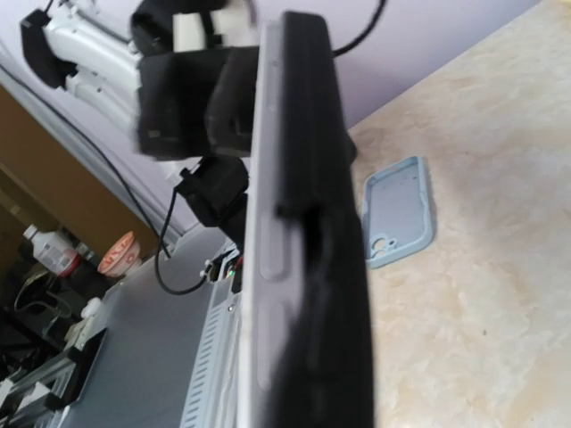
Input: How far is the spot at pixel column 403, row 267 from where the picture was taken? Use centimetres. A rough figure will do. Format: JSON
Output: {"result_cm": 41}
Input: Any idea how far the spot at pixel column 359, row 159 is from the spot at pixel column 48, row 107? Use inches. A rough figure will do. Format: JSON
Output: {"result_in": 22}
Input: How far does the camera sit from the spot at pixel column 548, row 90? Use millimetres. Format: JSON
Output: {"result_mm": 442}
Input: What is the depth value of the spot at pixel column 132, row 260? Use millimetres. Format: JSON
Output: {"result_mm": 955}
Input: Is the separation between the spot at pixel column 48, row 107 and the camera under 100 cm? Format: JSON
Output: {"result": true}
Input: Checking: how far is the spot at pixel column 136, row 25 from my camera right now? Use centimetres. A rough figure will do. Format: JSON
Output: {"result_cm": 34}
